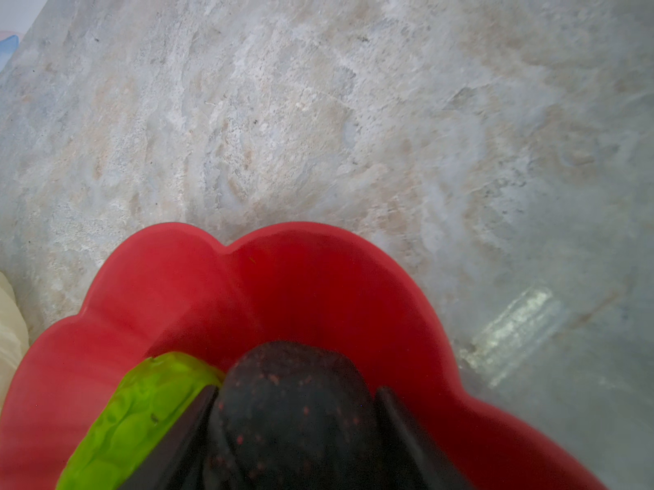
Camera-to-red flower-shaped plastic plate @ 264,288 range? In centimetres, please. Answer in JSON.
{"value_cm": 11.6}
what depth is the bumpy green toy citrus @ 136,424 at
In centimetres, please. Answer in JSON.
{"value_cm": 9.0}
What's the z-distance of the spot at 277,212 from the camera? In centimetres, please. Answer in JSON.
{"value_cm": 16.2}
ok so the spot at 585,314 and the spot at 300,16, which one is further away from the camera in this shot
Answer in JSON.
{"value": "spot at 300,16"}
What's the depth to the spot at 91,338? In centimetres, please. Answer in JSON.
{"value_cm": 13.1}
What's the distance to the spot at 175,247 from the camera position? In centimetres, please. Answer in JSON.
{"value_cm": 11.7}
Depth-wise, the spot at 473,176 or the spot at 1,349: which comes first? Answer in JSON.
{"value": "spot at 473,176"}
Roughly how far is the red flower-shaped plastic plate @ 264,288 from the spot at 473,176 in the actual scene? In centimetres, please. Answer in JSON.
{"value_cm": 10.8}
